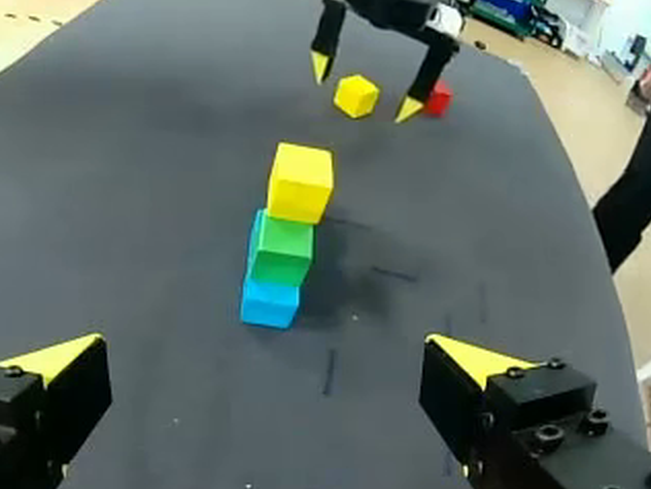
the spot at pixel <42, 232> depth (from camera): 26 centimetres
depth at the spot at pixel <466, 362>: 10 centimetres
the spot at pixel <149, 461> compared to the spot at pixel <454, 382>, nearer: The spot at pixel <454, 382>
